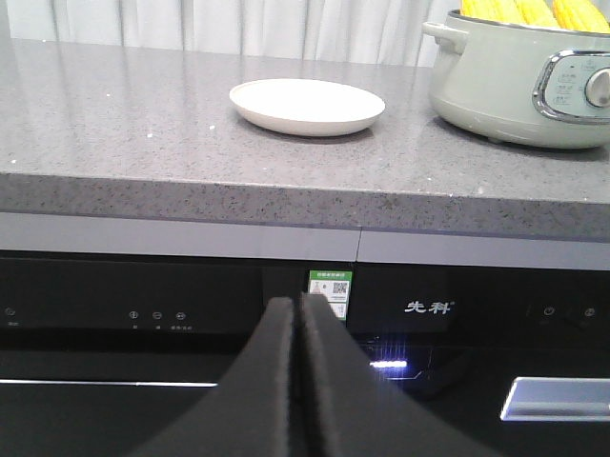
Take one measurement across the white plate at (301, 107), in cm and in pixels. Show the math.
True size ≈ 18.4 cm
Opposite edges: (235, 107), (384, 107)
Apparent size = 384 - 235 = 149 px
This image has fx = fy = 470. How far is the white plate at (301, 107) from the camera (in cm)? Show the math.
Distance = focal length × true size / apparent size = 470 × 18.4 / 149 = 58.0 cm
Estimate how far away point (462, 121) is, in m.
0.57
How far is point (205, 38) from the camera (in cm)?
97.5
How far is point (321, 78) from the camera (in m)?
0.83
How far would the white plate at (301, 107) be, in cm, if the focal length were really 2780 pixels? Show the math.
Distance = focal length × true size / apparent size = 2780 × 18.4 / 149 = 343.3 cm
